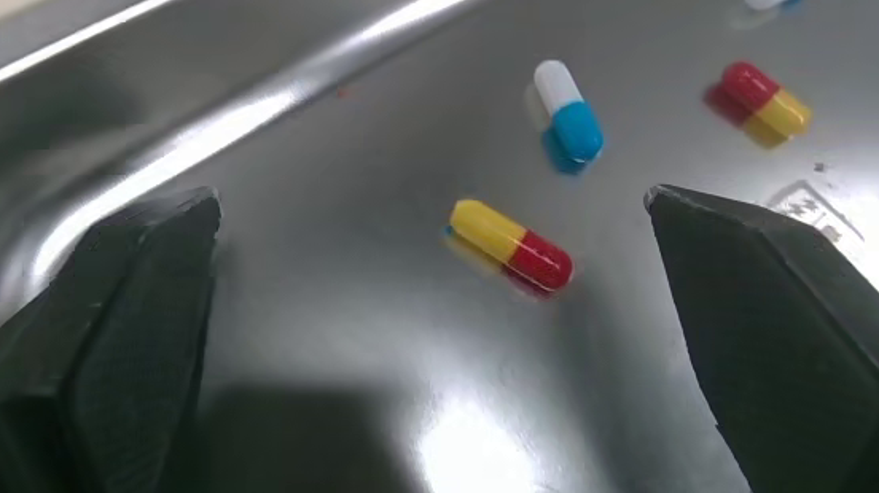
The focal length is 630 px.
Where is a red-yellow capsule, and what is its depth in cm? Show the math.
Position in the image: (492, 232)
Opposite edges: (452, 210), (569, 278)
Span in the image = √((569 − 452)² + (278 − 210)²) = 135 px
Physical span ≈ 2.3 cm
Depth = focal length × physical span / span in the image = 630 × 2.3 / 135 = 10.7 cm
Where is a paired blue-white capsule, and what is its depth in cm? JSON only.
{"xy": [574, 121], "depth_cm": 12.1}
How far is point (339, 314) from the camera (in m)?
0.104
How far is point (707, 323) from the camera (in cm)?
8.4
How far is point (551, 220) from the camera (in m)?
0.116
